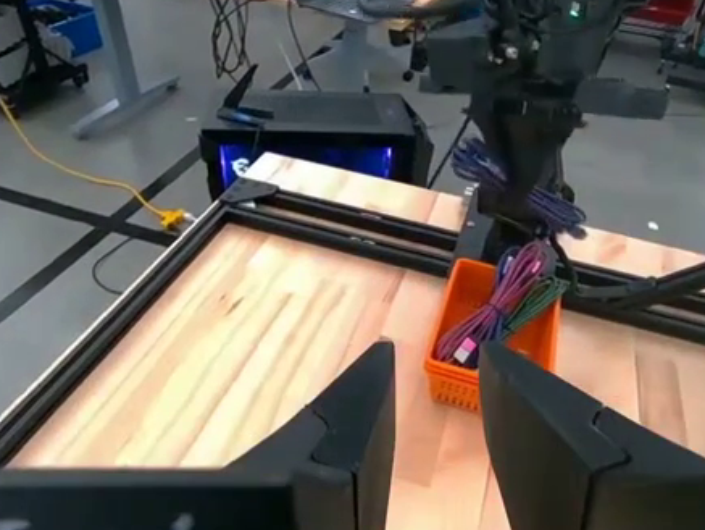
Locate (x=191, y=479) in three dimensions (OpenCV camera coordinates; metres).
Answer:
(-0.011, 0.015, 0.036)

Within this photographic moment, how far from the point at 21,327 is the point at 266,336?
153.2 cm

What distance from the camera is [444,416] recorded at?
1.636ft

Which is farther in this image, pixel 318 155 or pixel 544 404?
pixel 318 155

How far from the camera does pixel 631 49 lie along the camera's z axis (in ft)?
12.432

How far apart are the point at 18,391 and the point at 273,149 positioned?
3.389ft

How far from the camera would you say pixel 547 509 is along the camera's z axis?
0.070 m

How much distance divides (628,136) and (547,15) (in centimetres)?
297.4

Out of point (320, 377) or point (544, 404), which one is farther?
point (320, 377)

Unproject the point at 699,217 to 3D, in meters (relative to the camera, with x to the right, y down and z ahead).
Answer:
(1.603, -0.221, 2.285)

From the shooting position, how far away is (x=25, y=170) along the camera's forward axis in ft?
8.035

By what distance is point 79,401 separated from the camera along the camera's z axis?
50.1 centimetres

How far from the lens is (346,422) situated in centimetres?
7.0

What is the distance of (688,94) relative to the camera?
339.1 cm

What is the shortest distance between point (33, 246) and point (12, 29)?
128.6cm

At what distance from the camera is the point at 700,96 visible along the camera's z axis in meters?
3.379

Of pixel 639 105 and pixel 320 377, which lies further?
pixel 320 377

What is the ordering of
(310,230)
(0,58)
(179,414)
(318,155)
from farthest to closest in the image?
1. (0,58)
2. (318,155)
3. (310,230)
4. (179,414)

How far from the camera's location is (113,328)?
0.559 metres

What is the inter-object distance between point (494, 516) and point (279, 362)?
0.827 feet

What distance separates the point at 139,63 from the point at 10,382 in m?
2.445

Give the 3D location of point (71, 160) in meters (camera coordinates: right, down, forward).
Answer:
(-1.297, -0.482, 2.535)

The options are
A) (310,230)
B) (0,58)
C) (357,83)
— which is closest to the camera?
(310,230)
